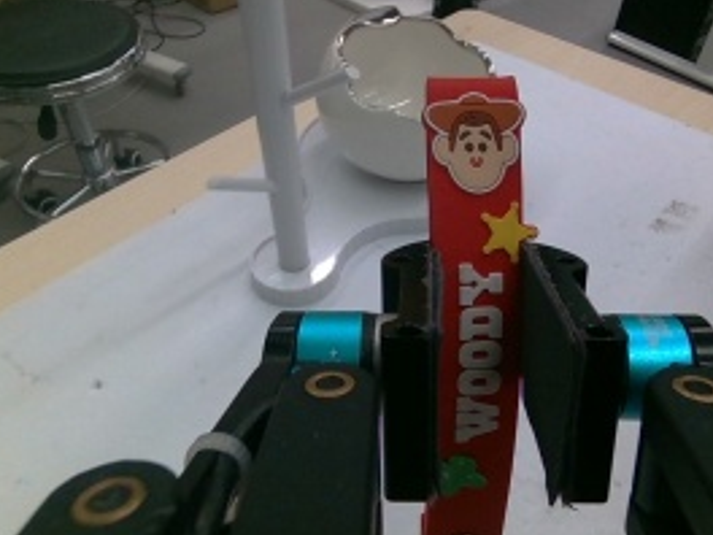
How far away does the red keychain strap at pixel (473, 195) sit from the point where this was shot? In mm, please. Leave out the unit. 91
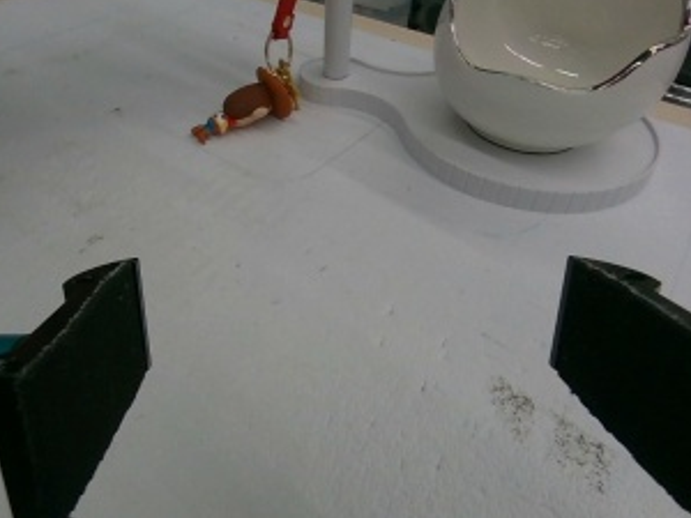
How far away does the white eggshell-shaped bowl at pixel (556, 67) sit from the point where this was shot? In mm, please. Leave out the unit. 340
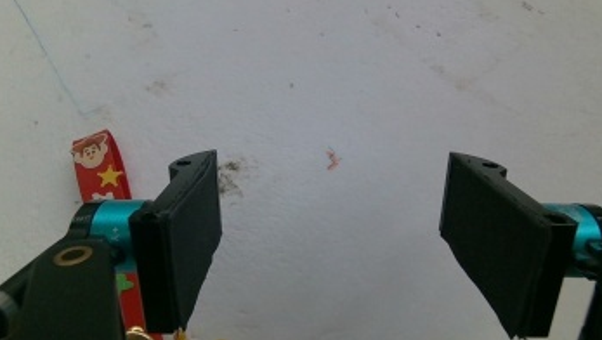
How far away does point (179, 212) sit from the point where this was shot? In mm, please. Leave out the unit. 76
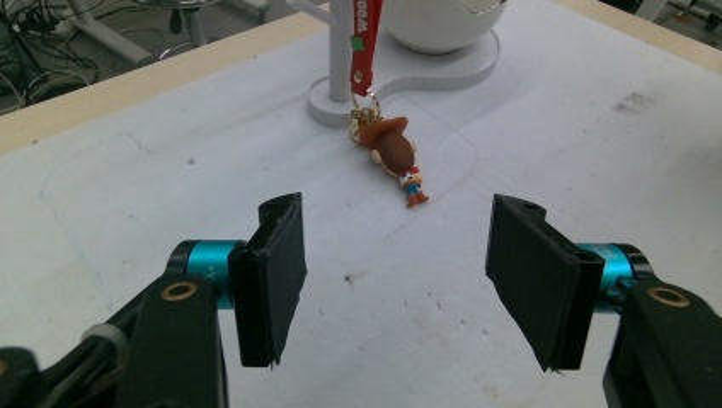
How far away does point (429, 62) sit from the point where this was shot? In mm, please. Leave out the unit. 367
